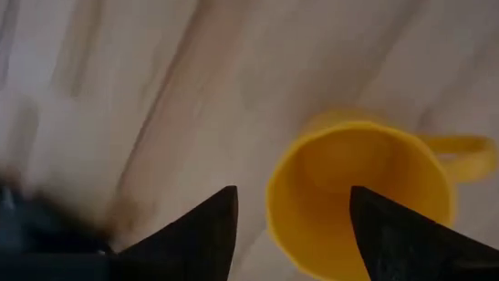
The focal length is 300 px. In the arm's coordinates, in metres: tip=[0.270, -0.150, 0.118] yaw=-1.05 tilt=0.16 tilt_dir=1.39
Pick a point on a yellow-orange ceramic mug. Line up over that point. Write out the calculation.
Yellow-orange ceramic mug: pixel (331, 204)
Spot straight below the gripper: (305, 134)
Gap right in the image: about 0.021 m
Gap up in the image: about -0.048 m
Image right, in the arm's axes = (cos(yaw), sin(yaw)) = (cos(-1.05), sin(-1.05)) = (0.498, -0.867)
Image up, in the arm's axes = (-sin(yaw), cos(yaw)) = (0.867, 0.498)
Move = gap right * image right + gap up * image up = 0.021 * (0.498, -0.867) + (-0.048) * (0.867, 0.498) = (-0.031, -0.042) m
New position = tip + move = (0.270, -0.150) + (-0.031, -0.042) = (0.239, -0.192) m
Distance to move = sqrt((-0.031)^2 + (-0.042)^2) = 0.052 m
Lined up already (within 0.02 m)? 0.052 >= 0.02, so no
